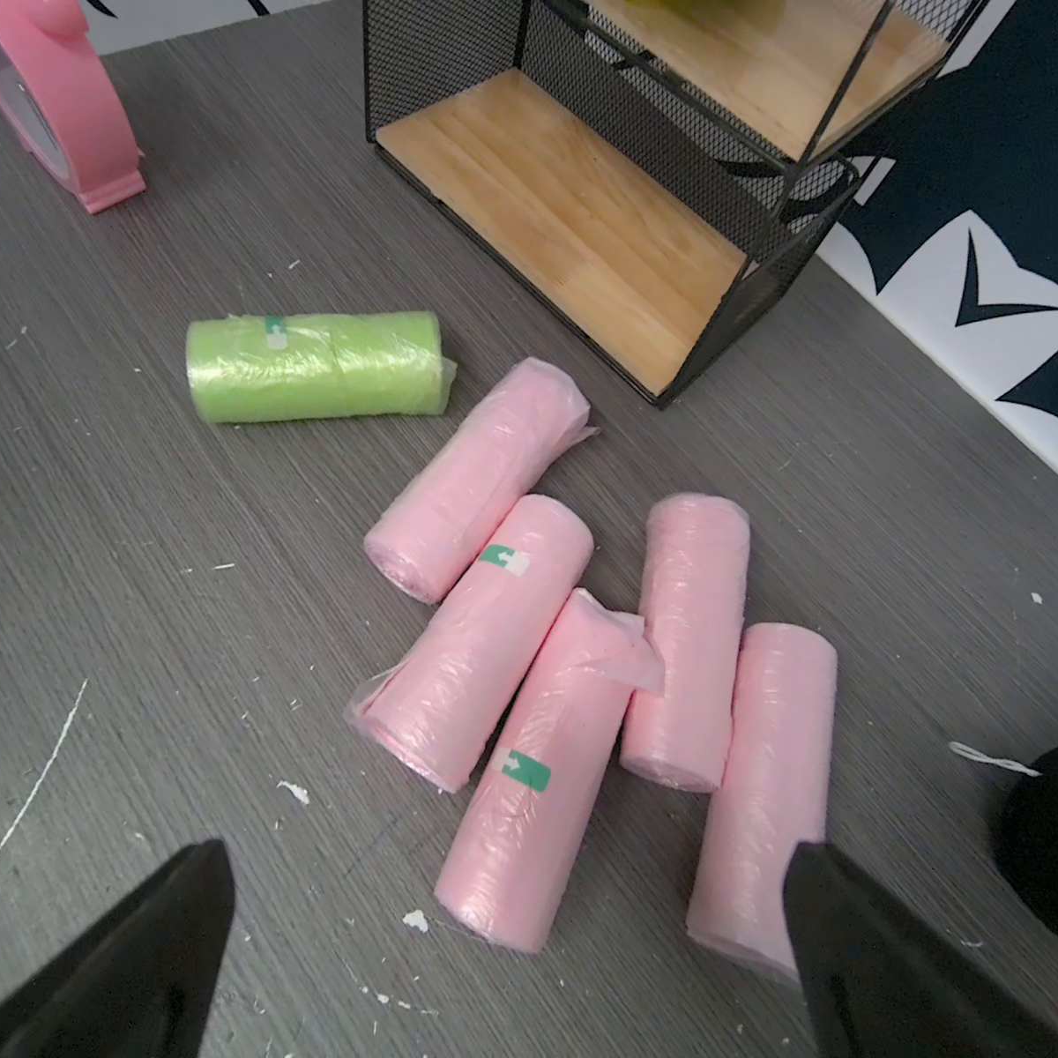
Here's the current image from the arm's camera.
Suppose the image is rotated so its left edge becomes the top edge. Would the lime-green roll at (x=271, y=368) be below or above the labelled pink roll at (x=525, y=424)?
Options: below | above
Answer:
above
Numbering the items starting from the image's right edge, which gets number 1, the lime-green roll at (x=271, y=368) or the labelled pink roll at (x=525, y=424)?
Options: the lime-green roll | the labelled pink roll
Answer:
the labelled pink roll
